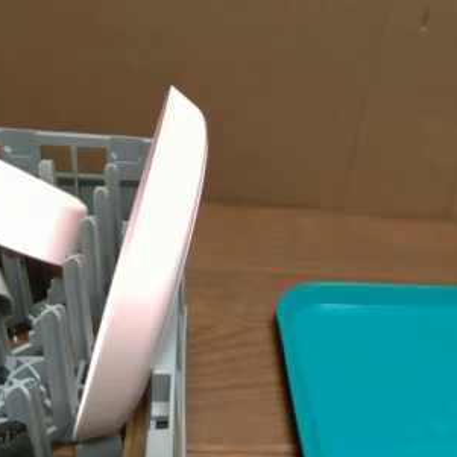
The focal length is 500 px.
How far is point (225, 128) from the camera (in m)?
0.567
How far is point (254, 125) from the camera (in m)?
0.567
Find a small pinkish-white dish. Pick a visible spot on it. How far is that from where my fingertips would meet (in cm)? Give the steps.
Where the fingertips would meet: at (268, 449), depth ≈ 9.5 cm
Small pinkish-white dish: at (169, 192), depth ≈ 18.2 cm
Ahead = object depth - fingertip depth = 18.2 - 9.5 = 8.7 cm
Right of the fingertips ≈ -3.8 cm
Down from the fingertips ≈ -6.4 cm
Straight-line distance = √(ahead² + right² + down²) = √(8.7² + (-3.8)² + (-6.4)²) = 11.4 cm
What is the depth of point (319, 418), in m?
0.323
